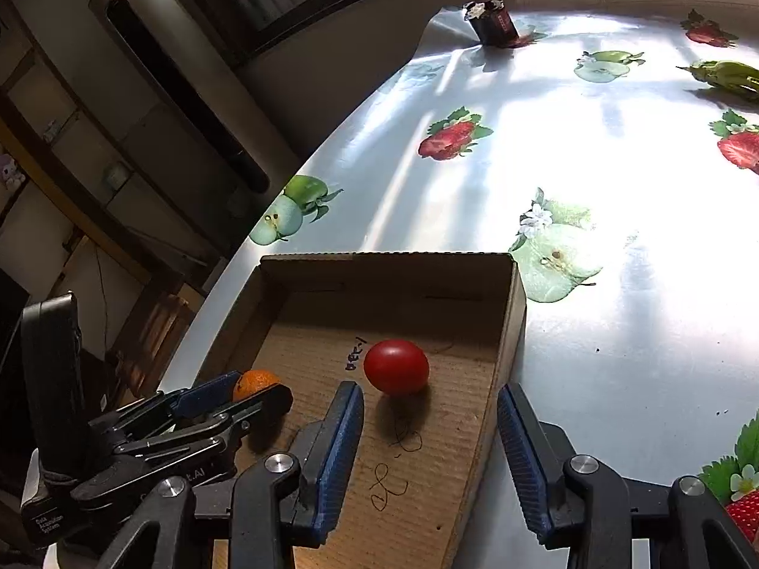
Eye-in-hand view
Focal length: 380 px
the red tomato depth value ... 0.181 metres
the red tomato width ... 0.033 metres
